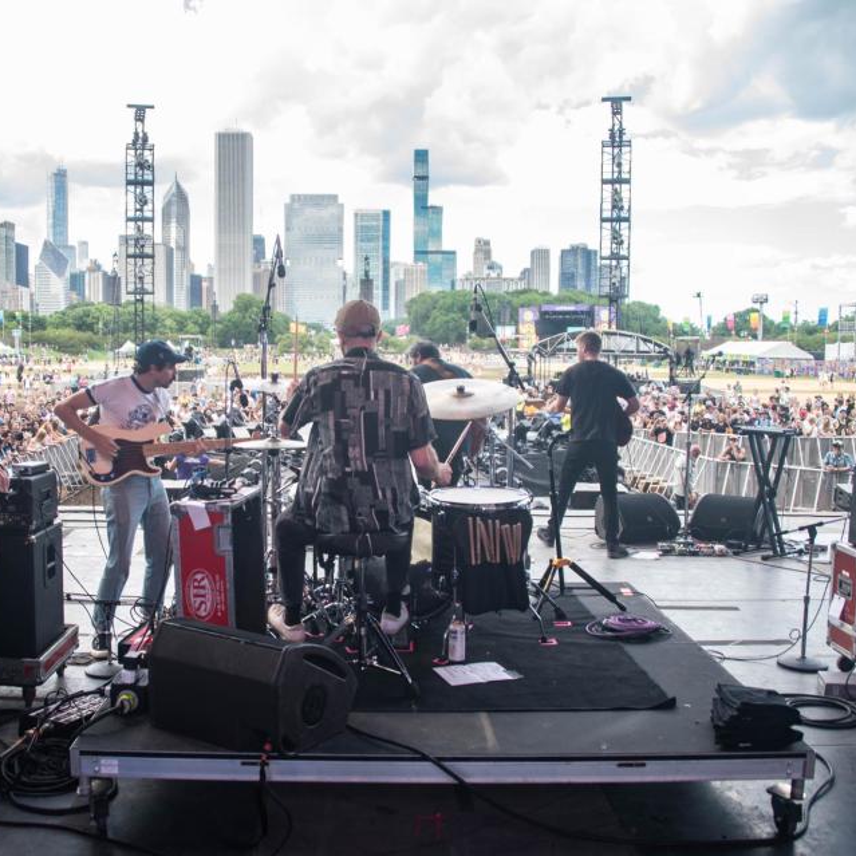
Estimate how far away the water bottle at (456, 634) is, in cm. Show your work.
Edge pixels: (458, 605), (455, 663)
True size ~ 29.1 cm
Apparent size = sqrt((458 - 455)**2 + (663 - 605)**2) = 58 px
Focal length ~ 880 px
Depth = focal length * true size / apparent size = 880 * 29.1 / 58 = 441.5 cm
